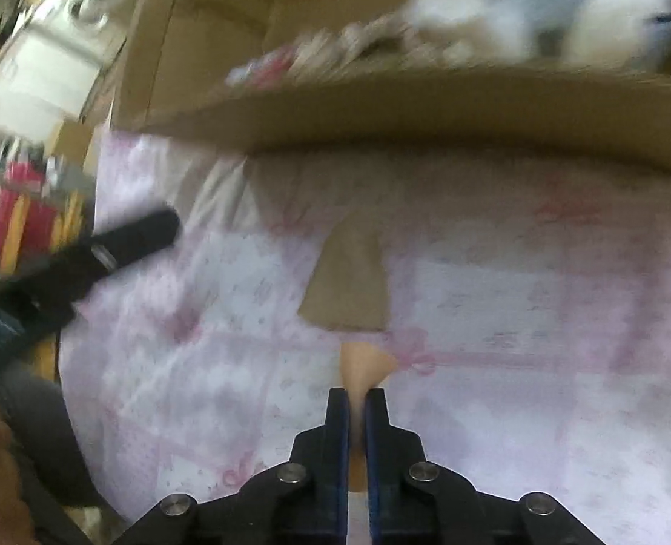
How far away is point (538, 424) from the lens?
113 millimetres

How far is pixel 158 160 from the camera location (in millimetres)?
262

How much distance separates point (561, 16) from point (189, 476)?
0.258m

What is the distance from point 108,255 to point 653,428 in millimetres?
199

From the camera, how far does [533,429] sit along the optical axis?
4.44 inches

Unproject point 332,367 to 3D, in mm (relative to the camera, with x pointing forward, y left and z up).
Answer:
(162, 2, -42)

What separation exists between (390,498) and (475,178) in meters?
0.134

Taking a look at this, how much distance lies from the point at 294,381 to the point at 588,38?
7.11 inches

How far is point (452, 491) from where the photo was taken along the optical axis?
0.062 metres

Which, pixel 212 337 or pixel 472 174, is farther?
pixel 212 337

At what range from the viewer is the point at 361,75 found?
0.313ft

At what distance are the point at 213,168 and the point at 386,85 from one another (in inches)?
6.70

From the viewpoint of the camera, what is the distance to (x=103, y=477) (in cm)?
21.0

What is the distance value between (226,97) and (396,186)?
8.8cm

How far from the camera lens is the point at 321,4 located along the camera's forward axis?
0.676 ft

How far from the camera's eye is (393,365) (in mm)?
142

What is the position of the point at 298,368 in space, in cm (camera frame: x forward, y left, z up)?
(17.0, 1.7, -4.5)

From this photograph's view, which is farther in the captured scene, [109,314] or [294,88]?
[109,314]

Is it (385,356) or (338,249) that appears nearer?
(385,356)

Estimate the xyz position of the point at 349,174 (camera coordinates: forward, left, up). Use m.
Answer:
(0.186, -0.007, 0.050)

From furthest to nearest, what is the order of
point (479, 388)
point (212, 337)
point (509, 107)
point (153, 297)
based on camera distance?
point (153, 297) > point (212, 337) > point (479, 388) > point (509, 107)

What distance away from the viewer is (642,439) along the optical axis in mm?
87

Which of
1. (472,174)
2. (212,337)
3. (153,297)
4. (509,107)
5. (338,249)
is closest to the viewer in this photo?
(509,107)
